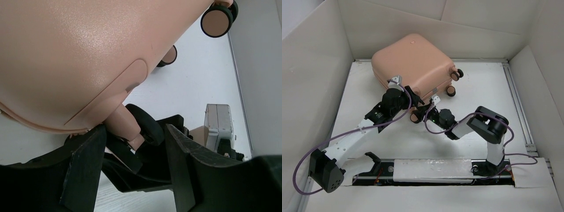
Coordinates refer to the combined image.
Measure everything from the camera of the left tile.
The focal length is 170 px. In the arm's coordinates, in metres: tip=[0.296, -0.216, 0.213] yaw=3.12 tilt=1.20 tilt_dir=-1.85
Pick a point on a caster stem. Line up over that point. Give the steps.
Caster stem: pixel (125, 126)
Going straight down, the gripper lands at: (78, 139)
Gap right in the image ≈ -0.007 m (measured parallel to the ground, though from here the point appears right of the landing spot)
Gap up in the image ≈ 0.001 m
Image right, in the arm's axes = (cos(yaw), sin(yaw)) = (cos(3.12), sin(3.12)) = (-1.000, 0.022)
Image up, in the arm's axes = (-sin(yaw), cos(yaw)) = (-0.022, -1.000)
Move = gap right · image right + gap up · image up = -0.007 · (-1.000, 0.022) + 0.001 · (-0.022, -1.000) = (0.007, -0.001) m
Goal = tip + move = (0.296, -0.216) + (0.007, -0.001) = (0.303, -0.217) m
Length of the move = √(0.007² + (-0.001)²) = 0.007 m
Lined up already (within 0.02 m)? 0.007 < 0.02, so yes
